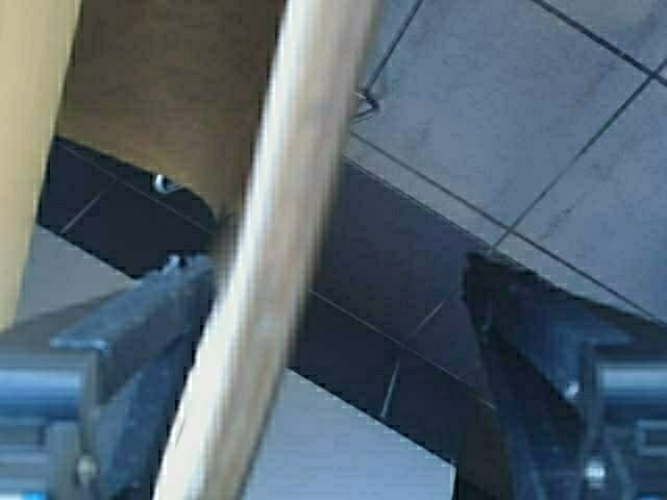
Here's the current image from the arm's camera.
1. Depth reading at point (330,246)? A rough figure will do.
1061 mm
2. Which is the closer of the two, point (446,298) or point (62,245)?
point (62,245)
3. For my depth test, please say which of point (559,20) and point (343,193) is the farther object.
point (343,193)
4. How far does point (383,276) lie from the point of view of this shot? A rough figure will do.
1068 mm
5. For this image, determine the depth of point (352,411). A rough figure will do.
1022 mm
